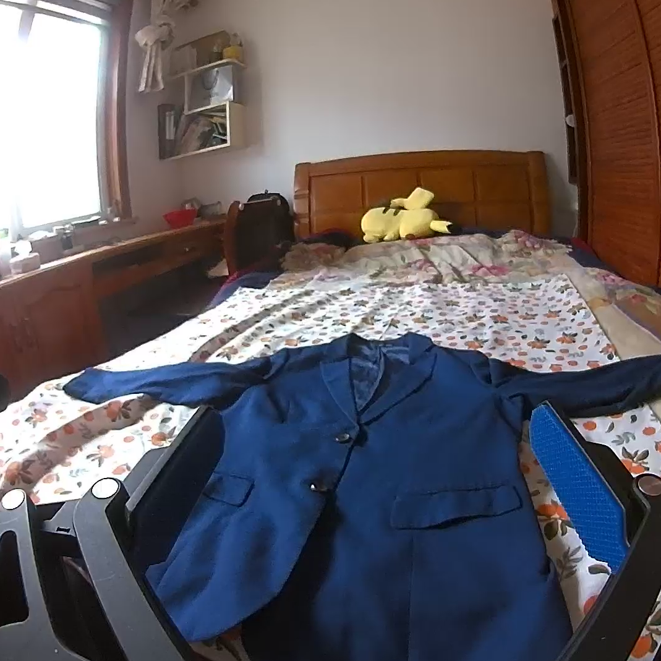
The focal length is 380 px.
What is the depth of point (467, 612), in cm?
22.0
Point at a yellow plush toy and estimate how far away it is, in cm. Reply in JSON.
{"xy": [407, 217], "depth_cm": 192.1}
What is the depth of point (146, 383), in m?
0.64
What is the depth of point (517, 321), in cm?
88.6
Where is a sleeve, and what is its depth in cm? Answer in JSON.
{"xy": [191, 382], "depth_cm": 63.7}
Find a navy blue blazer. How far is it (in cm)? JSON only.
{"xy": [363, 522], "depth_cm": 33.5}
